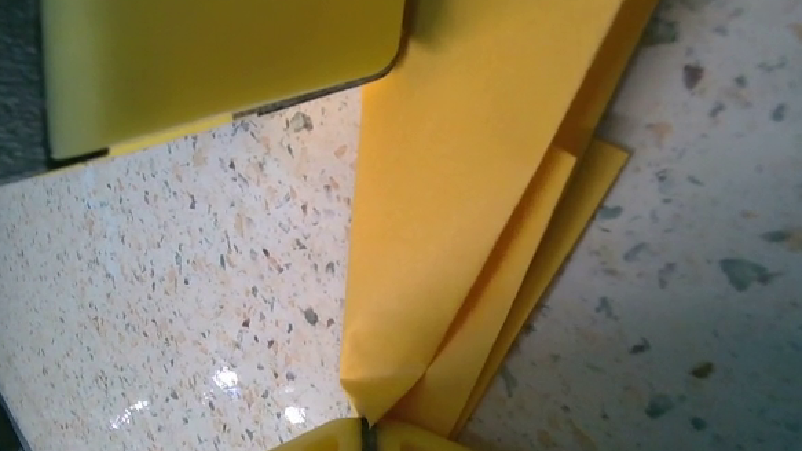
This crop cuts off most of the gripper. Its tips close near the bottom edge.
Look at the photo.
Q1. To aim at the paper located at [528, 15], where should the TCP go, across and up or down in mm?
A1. Right 17 millimeters; up 69 millimeters.

